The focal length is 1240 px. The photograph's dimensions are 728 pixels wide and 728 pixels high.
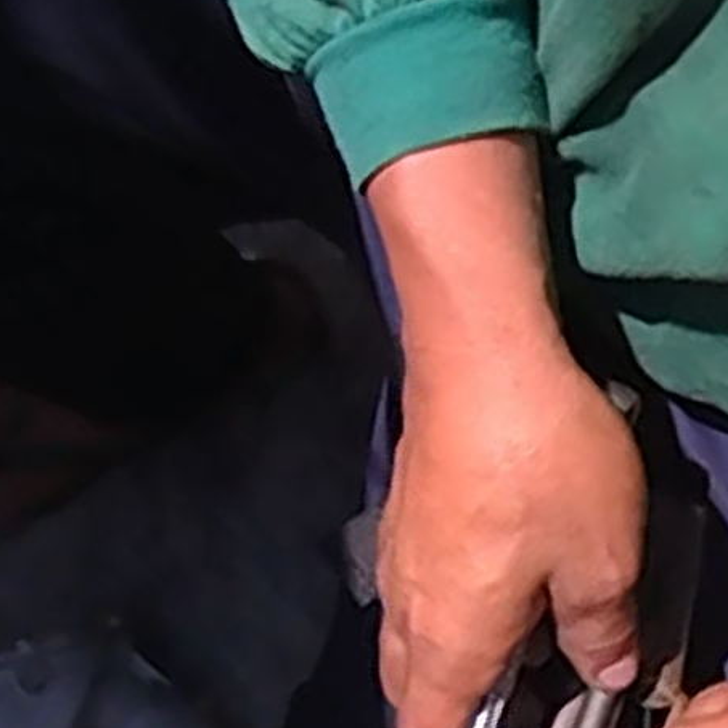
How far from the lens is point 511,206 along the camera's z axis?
334mm

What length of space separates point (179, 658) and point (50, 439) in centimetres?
15.2

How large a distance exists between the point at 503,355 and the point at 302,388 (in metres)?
0.467

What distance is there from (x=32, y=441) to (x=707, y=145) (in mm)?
545

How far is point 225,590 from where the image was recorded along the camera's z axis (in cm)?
76.9

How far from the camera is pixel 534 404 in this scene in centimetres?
33.1

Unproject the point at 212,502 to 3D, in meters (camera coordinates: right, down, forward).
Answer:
(-0.094, 0.085, 0.780)

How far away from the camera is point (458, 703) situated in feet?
1.193

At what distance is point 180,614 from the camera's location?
76.4 cm

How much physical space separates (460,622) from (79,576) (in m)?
0.472

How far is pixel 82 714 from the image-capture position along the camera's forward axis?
0.648 m

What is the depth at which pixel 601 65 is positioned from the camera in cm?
31.0

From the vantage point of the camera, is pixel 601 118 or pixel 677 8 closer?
pixel 677 8

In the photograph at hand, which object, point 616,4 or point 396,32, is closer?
point 616,4

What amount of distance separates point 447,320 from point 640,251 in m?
0.060

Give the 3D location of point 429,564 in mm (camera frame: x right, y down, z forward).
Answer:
(18, 55, 350)

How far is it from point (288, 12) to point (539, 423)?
0.431 ft

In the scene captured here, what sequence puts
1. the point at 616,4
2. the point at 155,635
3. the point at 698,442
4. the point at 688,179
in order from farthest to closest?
the point at 155,635, the point at 698,442, the point at 688,179, the point at 616,4

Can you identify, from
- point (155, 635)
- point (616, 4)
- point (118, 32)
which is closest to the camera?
point (616, 4)

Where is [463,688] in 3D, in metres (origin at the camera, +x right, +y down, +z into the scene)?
(0.028, 0.090, 0.361)

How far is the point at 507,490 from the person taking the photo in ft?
1.086

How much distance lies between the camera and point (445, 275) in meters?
0.329
